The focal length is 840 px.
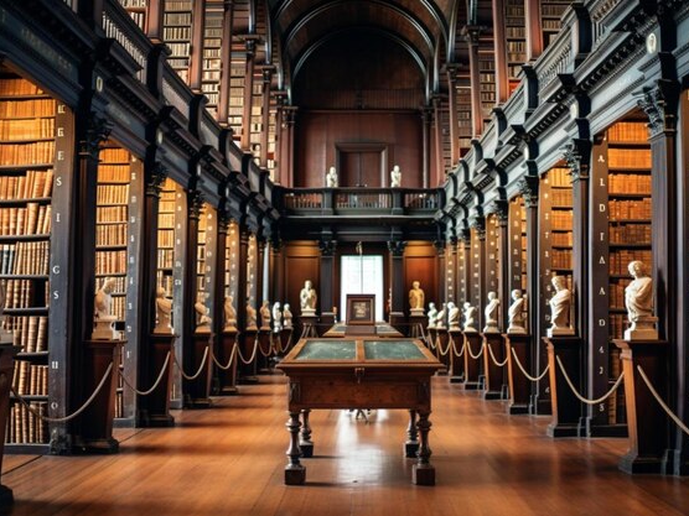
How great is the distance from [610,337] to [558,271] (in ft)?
5.47

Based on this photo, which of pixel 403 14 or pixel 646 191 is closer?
pixel 646 191

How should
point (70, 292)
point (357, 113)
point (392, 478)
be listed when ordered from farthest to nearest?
point (357, 113) → point (70, 292) → point (392, 478)

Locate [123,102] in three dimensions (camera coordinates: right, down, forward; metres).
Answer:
(-1.95, -1.38, 7.46)

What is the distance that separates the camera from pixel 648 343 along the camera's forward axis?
5478 millimetres

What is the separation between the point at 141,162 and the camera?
8.19m

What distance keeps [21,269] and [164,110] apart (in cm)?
245

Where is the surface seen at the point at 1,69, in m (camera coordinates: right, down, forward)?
(-2.71, -1.49, 6.72)

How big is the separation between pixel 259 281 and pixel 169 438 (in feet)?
28.8

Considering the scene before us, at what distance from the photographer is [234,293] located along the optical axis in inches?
511

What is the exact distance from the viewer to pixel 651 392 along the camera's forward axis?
551 cm

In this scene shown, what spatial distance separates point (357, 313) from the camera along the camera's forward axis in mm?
9718

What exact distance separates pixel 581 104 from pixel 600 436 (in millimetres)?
2881

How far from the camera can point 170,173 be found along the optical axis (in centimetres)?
912

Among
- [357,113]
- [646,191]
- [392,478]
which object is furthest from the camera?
[357,113]

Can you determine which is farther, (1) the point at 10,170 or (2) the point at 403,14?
(2) the point at 403,14

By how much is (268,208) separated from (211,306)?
568 cm

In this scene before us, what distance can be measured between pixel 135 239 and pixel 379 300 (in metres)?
12.5

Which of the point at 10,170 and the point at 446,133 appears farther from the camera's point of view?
the point at 446,133

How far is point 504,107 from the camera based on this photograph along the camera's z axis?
1086 cm

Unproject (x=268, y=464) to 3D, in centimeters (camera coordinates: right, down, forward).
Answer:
(-52, 140, 573)

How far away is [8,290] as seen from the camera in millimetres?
6539

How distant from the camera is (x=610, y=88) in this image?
6738 millimetres
